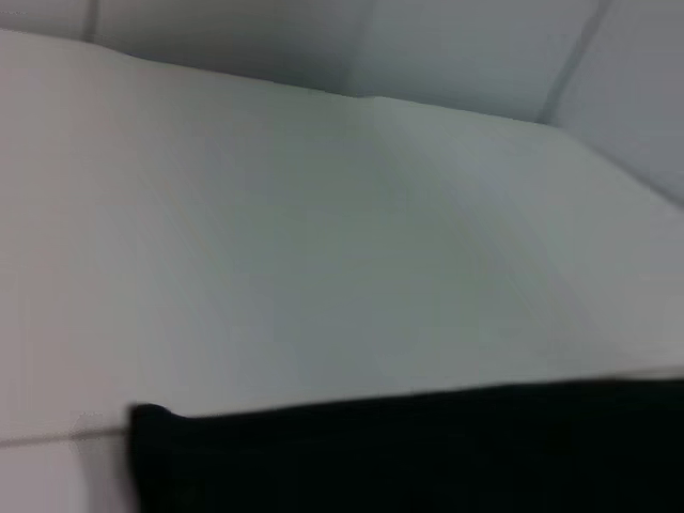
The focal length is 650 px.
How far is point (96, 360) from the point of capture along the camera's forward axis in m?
0.350

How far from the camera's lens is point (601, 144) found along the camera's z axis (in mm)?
1065

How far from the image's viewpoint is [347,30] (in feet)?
2.995

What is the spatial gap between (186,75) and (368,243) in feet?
1.142

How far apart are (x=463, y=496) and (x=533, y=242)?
0.379 meters

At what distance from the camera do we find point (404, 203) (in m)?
0.652

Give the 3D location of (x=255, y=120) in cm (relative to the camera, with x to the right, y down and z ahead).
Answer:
(-8.6, -15.3, 71.1)

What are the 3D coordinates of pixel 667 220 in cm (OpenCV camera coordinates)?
(44.5, -5.3, 88.0)

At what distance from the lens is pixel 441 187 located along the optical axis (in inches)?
28.33

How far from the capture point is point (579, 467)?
40.0 centimetres

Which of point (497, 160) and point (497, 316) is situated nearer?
point (497, 316)

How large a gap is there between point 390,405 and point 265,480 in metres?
0.103

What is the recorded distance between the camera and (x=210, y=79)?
77.5cm

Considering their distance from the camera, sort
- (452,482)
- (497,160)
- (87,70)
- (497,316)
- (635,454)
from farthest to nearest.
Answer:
(497,160) → (87,70) → (497,316) → (635,454) → (452,482)

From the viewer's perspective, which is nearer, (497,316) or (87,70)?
(497,316)

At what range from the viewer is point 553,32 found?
1.040 meters

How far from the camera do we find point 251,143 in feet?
2.147

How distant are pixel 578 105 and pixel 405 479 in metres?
0.915

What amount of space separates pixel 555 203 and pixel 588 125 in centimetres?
36.1

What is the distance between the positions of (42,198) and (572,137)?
88.8 cm

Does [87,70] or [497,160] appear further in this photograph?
[497,160]

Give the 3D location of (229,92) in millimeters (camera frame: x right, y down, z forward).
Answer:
(-122, -196, 759)

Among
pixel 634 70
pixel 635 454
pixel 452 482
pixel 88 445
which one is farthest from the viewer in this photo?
pixel 634 70
